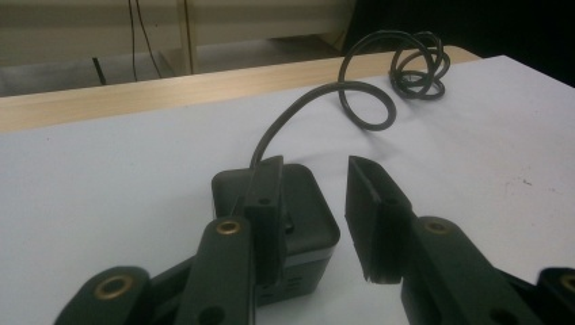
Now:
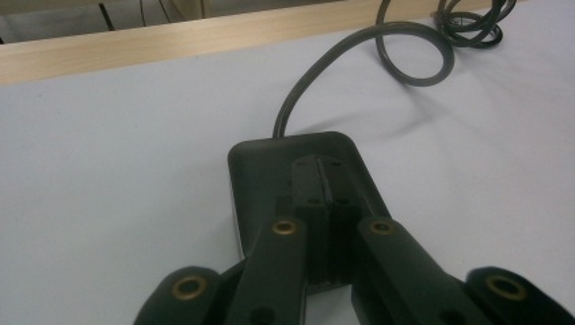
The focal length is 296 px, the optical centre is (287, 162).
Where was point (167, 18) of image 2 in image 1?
[157, 71]
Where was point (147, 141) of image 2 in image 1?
[141, 176]
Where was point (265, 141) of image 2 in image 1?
[242, 171]
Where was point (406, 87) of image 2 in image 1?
[364, 131]
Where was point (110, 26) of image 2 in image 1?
[102, 77]
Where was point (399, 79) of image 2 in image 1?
[358, 124]
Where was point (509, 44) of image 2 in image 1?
[451, 96]
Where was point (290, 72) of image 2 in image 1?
[266, 119]
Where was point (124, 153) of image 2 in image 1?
[120, 187]
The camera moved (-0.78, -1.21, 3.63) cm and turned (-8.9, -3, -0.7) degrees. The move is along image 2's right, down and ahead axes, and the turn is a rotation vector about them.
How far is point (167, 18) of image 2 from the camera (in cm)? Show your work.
In image 1: (157, 71)
Lens distortion: small
Corrected for the turn = (157, 71) rotated by (8.9, 3, 0.7) degrees = (169, 19)
Shift in x = 169 - 167 = 2 px, too small to triangulate
Depth by eye: about 130.0 cm
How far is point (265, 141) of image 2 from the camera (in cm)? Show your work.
In image 1: (242, 171)
Lens distortion: small
Corrected for the turn = (242, 171) rotated by (8.9, 3, 0.7) degrees = (258, 124)
Shift in y = 124 - 141 = -17 px
Pixels from centre = 124 - 162 = -38 px
Depth = (focal length * move down - pixels from centre * move ahead) / shift = (296 * (-1.21) - (-38) * 3.63) / (-17) = (-358.16 - (-137.94)) / (-17) = -220.22 / (-17) = 13.0 cm
